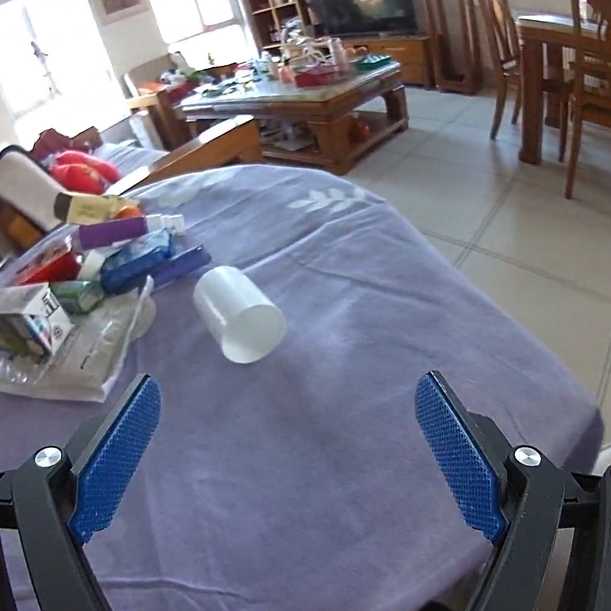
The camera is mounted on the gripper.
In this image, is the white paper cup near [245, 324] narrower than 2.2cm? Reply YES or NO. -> NO
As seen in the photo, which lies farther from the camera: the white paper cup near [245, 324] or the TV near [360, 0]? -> the TV
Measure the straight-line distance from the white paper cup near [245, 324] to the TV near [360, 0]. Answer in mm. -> approx. 3936mm
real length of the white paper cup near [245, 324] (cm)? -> approx. 6.4cm
